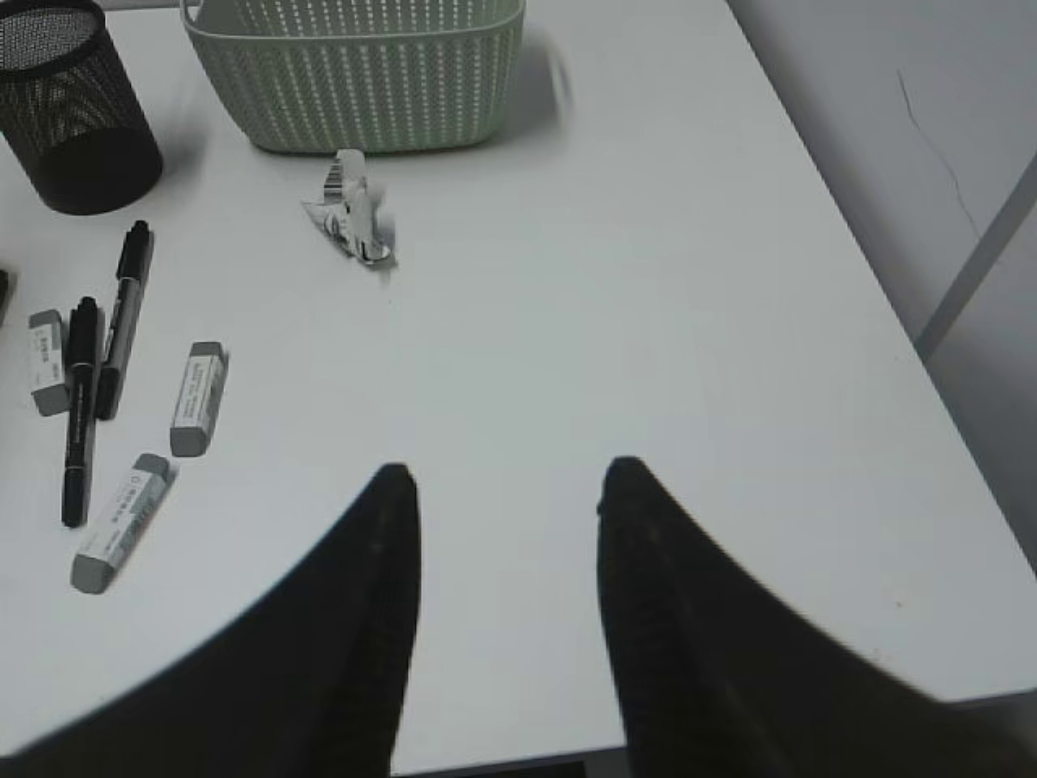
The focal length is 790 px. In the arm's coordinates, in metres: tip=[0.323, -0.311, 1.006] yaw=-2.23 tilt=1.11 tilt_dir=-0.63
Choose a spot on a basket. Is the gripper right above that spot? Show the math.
Basket: pixel (358, 73)
Going straight down, the gripper lands: below the picture
Offset right in the picture ~ -0.088 m
Offset up in the picture ~ 0.353 m
Picture right, in the arm's axes = (cos(yaw), sin(yaw)) = (cos(-2.23), sin(-2.23)) = (-0.612, -0.790)
Picture up, in the arm's axes = (-sin(yaw), cos(yaw)) = (0.790, -0.612)
Move = offset right * picture right + offset up * picture up = -0.088 * (-0.612, -0.790) + 0.353 * (0.790, -0.612) = (0.333, -0.147) m
Target = tip + move = (0.323, -0.311) + (0.333, -0.147) = (0.656, -0.458) m
Length of the move = sqrt(0.333**2 + (-0.147)**2) = 0.364 m
Lined up (within 0.02 m)? 0.364 >= 0.02, so no
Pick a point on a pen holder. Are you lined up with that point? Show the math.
Pen holder: pixel (73, 106)
Going straight down, the gripper lands: below the picture
Offset right in the picture ~ -0.234 m
Offset up in the picture ~ 0.321 m
Picture right, in the arm's axes = (cos(yaw), sin(yaw)) = (cos(-2.23), sin(-2.23)) = (-0.612, -0.790)
Picture up, in the arm's axes = (-sin(yaw), cos(yaw)) = (0.790, -0.612)
Move = offset right * picture right + offset up * picture up = -0.234 * (-0.612, -0.790) + 0.321 * (0.790, -0.612) = (0.397, -0.012) m
Target = tip + move = (0.323, -0.311) + (0.397, -0.012) = (0.720, -0.323) m
Length of the move = sqrt(0.397**2 + (-0.012)**2) = 0.397 m
Lined up (within 0.02 m)? 0.397 >= 0.02, so no
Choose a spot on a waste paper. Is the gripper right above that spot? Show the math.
Waste paper: pixel (358, 219)
Going straight down, the gripper lands: below the picture
Offset right in the picture ~ -0.089 m
Offset up in the picture ~ 0.284 m
Picture right, in the arm's axes = (cos(yaw), sin(yaw)) = (cos(-2.23), sin(-2.23)) = (-0.612, -0.790)
Picture up, in the arm's axes = (-sin(yaw), cos(yaw)) = (0.790, -0.612)
Move = offset right * picture right + offset up * picture up = -0.089 * (-0.612, -0.790) + 0.284 * (0.790, -0.612) = (0.279, -0.103) m
Target = tip + move = (0.323, -0.311) + (0.279, -0.103) = (0.602, -0.414) m
Length of the move = sqrt(0.279**2 + (-0.103)**2) = 0.297 m
Lined up (within 0.02 m)? 0.297 >= 0.02, so no
